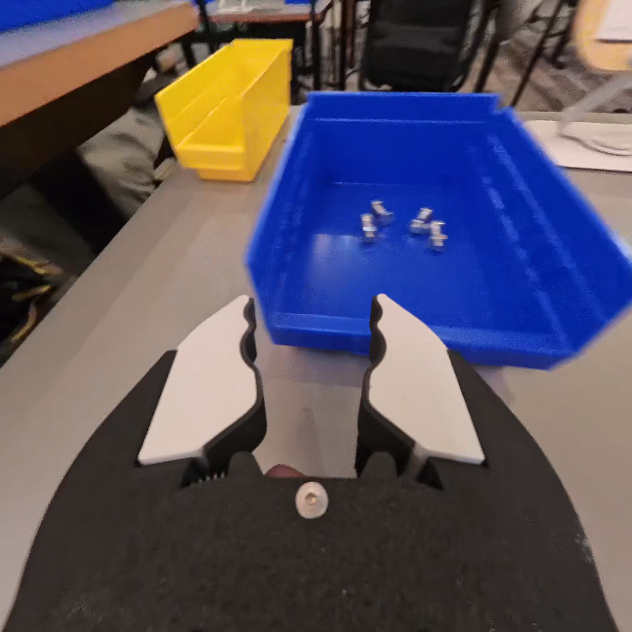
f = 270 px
Range to the spot at pixel (456, 48)? Answer in a sentence.
From the lens, the spot at pixel (456, 48) is about 1208 mm away.
I want to know how far the spot at pixel (293, 374) is from the camera. Answer in a sentence.
Measured from the camera, the spot at pixel (293, 374) is 220 mm away.
Tell me the distance between the spot at pixel (220, 354) and the spot at pixel (293, 374). Answer in a sentence.
The distance separating the spot at pixel (220, 354) and the spot at pixel (293, 374) is roughly 137 mm.
i need the depth for the spot at pixel (352, 466)
Answer in a sentence.
The spot at pixel (352, 466) is at a depth of 181 mm.
Along the viewing direction, how far away is the spot at pixel (220, 354)? Answer in a sentence.
The range from the camera to the spot at pixel (220, 354) is 88 mm.
i need the depth for the spot at pixel (309, 298)
Answer in a sentence.
The range from the camera to the spot at pixel (309, 298) is 263 mm.
Does the spot at pixel (229, 196) sit beyond the 300 mm mark from the camera? (yes/no)
yes
What's the range from the camera to the spot at pixel (179, 368)? Answer in a sentence.
The z-distance from the camera to the spot at pixel (179, 368) is 83 mm.
